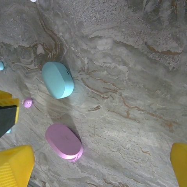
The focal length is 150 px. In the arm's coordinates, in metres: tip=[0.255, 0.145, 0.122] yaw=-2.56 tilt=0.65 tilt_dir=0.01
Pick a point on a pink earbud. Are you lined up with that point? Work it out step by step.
Pink earbud: at (27, 102)
Going straight down, the gripper lands at: (150, 113)
Error right in the picture: about -0.232 m
Error up in the picture: about -0.001 m
Picture right, in the arm's axes = (cos(yaw), sin(yaw)) = (cos(-2.56), sin(-2.56)) = (-0.836, -0.549)
Picture up, in the arm's axes = (-sin(yaw), cos(yaw)) = (0.549, -0.836)
Move = error right * picture right + error up * picture up = -0.232 * (-0.836, -0.549) + (-0.001) * (0.549, -0.836) = (0.193, 0.128) m
New position = tip + move = (0.255, 0.145) + (0.193, 0.128) = (0.448, 0.273) m
Distance to move = sqrt(0.193^2 + 0.128^2) = 0.232 m
Lined up (within 0.02 m)? 0.232 >= 0.02, so no
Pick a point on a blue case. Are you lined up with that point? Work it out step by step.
Blue case: at (57, 79)
Going straight down, the gripper lands at: (150, 113)
Error right in the picture: about -0.126 m
Error up in the picture: about 0.042 m
Picture right, in the arm's axes = (cos(yaw), sin(yaw)) = (cos(-2.56), sin(-2.56)) = (-0.836, -0.549)
Picture up, in the arm's axes = (-sin(yaw), cos(yaw)) = (0.549, -0.836)
Move = error right * picture right + error up * picture up = -0.126 * (-0.836, -0.549) + 0.042 * (0.549, -0.836) = (0.128, 0.034) m
New position = tip + move = (0.255, 0.145) + (0.128, 0.034) = (0.383, 0.179) m
Distance to move = sqrt(0.128^2 + 0.034^2) = 0.132 m
Lined up (within 0.02 m)? 0.132 >= 0.02, so no
